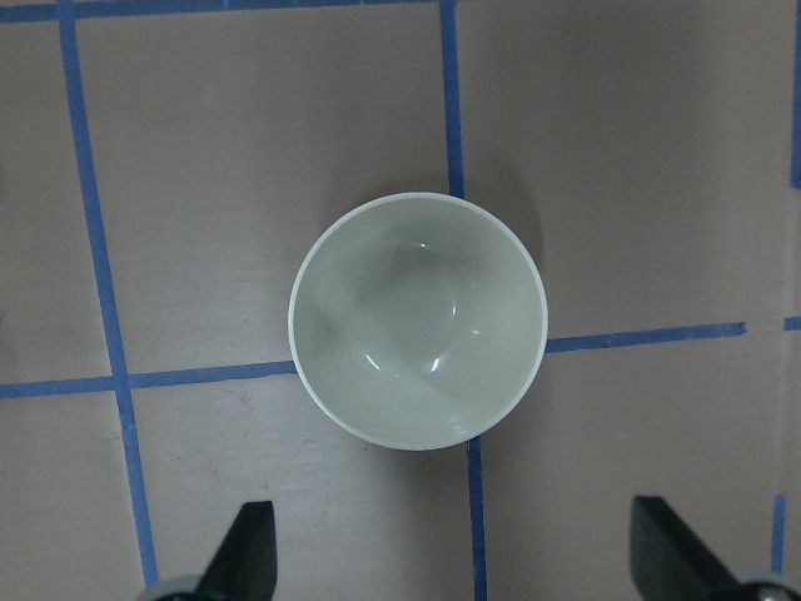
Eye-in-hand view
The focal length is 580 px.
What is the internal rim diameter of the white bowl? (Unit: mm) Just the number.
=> 144
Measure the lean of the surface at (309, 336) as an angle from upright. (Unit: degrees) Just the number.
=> 12
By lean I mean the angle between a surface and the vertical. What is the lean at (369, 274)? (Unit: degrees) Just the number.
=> 89
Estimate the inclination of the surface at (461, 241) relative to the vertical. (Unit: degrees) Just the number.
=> 22
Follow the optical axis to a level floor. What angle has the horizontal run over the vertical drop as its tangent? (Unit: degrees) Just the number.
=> 10
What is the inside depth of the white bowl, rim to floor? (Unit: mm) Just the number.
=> 69
